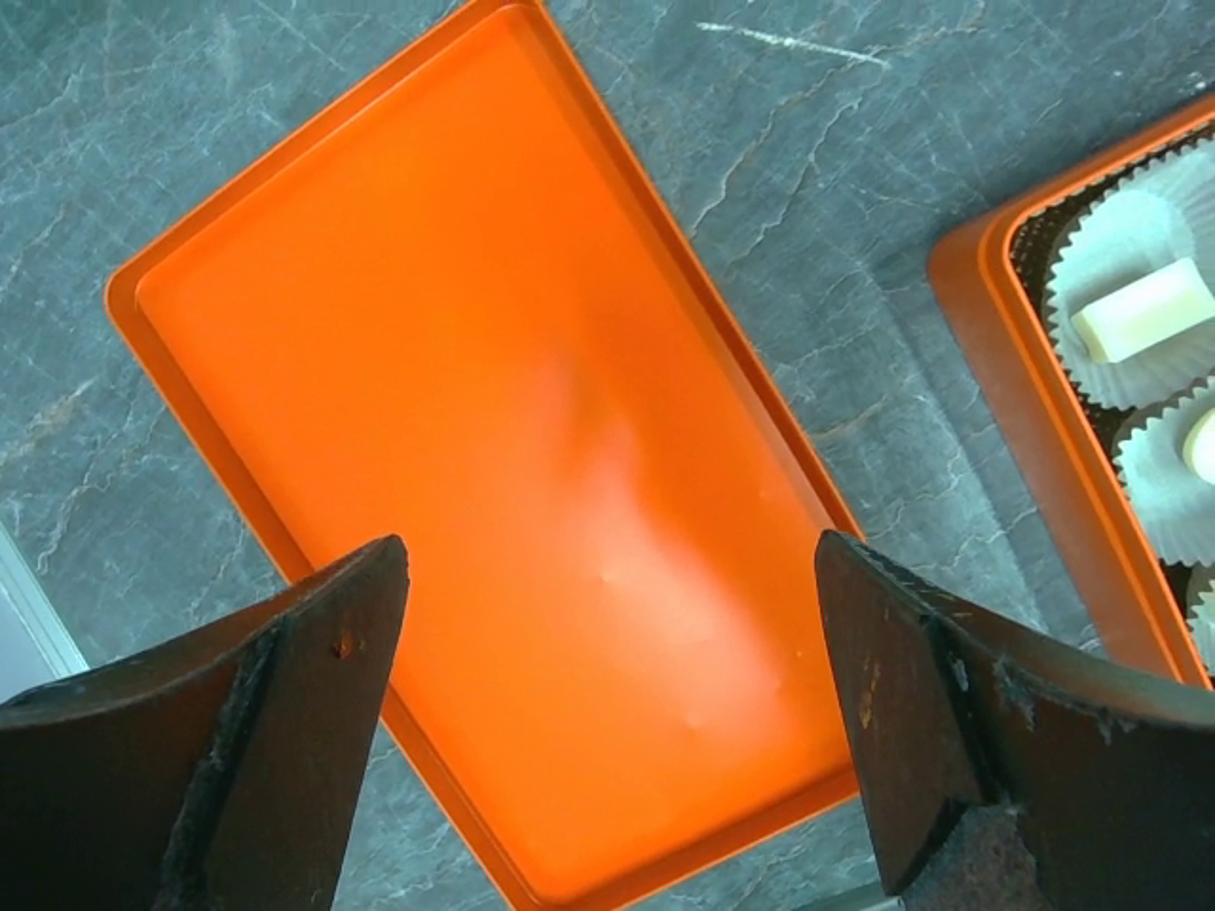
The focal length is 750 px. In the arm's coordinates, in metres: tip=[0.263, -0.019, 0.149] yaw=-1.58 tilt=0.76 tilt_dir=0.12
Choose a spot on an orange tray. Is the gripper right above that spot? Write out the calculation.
Orange tray: pixel (441, 327)
Spot straight below the gripper: (661, 463)
Offset right in the image ~ -0.083 m
Offset up in the image ~ 0.052 m
Image right, in the arm's axes = (cos(yaw), sin(yaw)) = (cos(-1.58), sin(-1.58)) = (-0.009, -1.000)
Image up, in the arm's axes = (-sin(yaw), cos(yaw)) = (1.000, -0.009)
Move = offset right * image right + offset up * image up = -0.083 * (-0.009, -1.000) + 0.052 * (1.000, -0.009) = (0.053, 0.083) m
Goal = tip + move = (0.263, -0.019) + (0.053, 0.083) = (0.316, 0.064) m
Distance to move = sqrt(0.053**2 + 0.083**2) = 0.098 m
Lined up (within 0.02 m)? 0.098 >= 0.02, so no
